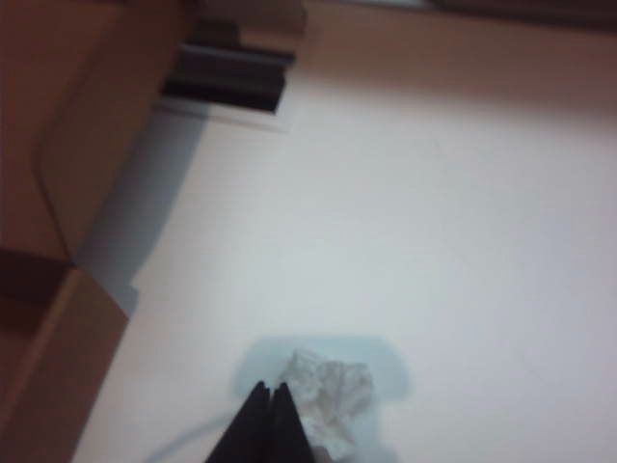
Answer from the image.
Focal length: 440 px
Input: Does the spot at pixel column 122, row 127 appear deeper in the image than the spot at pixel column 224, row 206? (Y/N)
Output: N
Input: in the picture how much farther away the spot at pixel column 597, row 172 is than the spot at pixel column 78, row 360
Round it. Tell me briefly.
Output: It's 8 centimeters deeper.
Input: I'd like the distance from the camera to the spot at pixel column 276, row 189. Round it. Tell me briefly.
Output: About 28 centimeters from the camera.
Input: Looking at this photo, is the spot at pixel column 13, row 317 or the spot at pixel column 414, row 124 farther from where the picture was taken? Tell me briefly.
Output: Probably the spot at pixel column 414, row 124.
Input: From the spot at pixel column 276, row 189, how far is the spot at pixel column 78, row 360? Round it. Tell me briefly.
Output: ~14 centimeters
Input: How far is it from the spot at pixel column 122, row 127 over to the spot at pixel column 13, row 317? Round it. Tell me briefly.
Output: My estimate is 12 centimeters.
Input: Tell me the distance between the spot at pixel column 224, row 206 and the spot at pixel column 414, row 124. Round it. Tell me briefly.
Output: They're about 14 centimeters apart.
